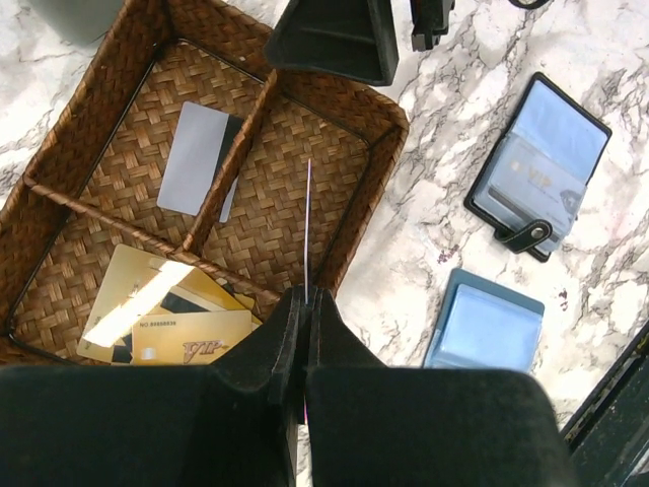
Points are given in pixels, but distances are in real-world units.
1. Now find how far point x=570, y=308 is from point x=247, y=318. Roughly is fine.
31 cm
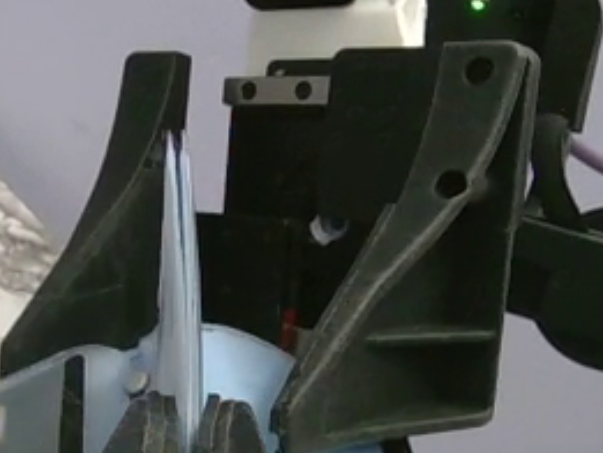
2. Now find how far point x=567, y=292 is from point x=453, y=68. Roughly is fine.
10 cm
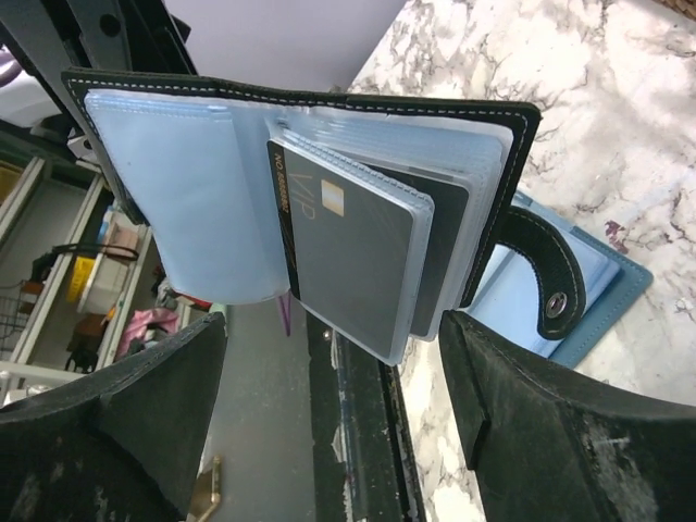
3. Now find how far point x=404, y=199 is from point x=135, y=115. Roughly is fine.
9 cm
